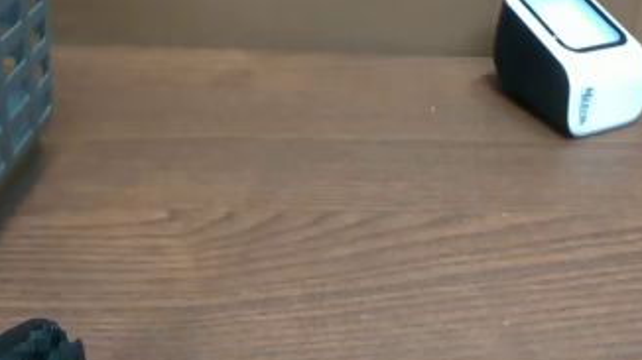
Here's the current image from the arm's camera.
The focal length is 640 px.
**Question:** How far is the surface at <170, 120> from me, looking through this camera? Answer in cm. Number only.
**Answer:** 50.1

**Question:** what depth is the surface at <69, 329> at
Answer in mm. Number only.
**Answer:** 327

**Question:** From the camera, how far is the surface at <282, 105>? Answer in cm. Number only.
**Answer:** 52.7

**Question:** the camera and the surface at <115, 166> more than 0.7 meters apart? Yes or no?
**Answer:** no

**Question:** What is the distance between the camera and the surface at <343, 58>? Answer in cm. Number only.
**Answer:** 61.1

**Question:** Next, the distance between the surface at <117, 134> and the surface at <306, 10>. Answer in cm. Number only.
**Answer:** 22.2

